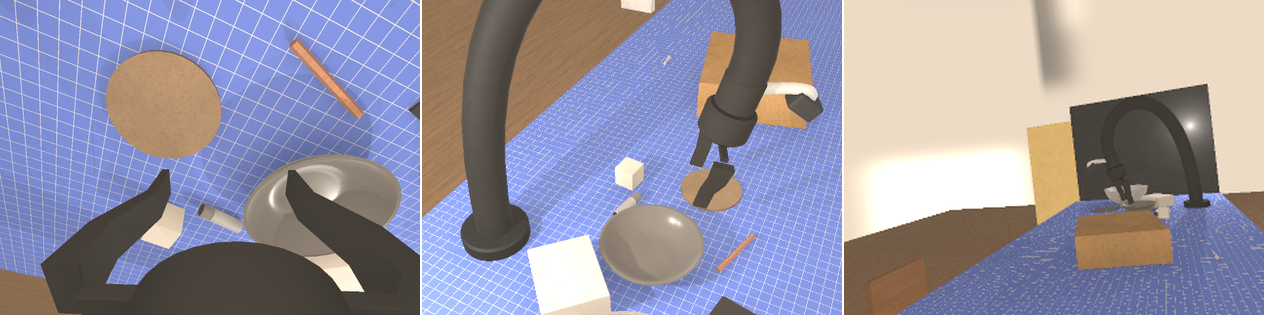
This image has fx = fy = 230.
So which is further, the bowl @ <329, 181> or the coaster @ <163, 104>? Reply in plain English.
It's the bowl.
From the camera's point of view, is the cube @ <166, 227> more than 5 inches away?
yes
How much is the distance from the bowl @ <329, 181> to the battery @ <219, 218>? Roughly is fine. Reply in plain English.
About 4 inches, straight-line.
How far does the battery @ <219, 218> lie from the point of view of this shot? Roughly is fine. Reply in plain English.
That's 10 inches.
What's the range from the camera to the spot at pixel <89, 101>? Roughly is fine. Reply in plain English.
The camera is 7 inches from the spot at pixel <89, 101>.
From the cube @ <166, 227>, how far is the coaster @ <163, 104>? Roughly is fine. Reply in plain English.
Best guess: 5 inches.
Give me the direct distance from the spot at pixel <15, 301> to the spot at pixel <153, 101>. Roughly is fine. Reply in plain English.
The distance is about 108 inches.
Where along the depth axis is the spot at pixel <293, 20>, counting from the camera? Roughly is fine. Reply in plain English.
Maybe 6 inches.
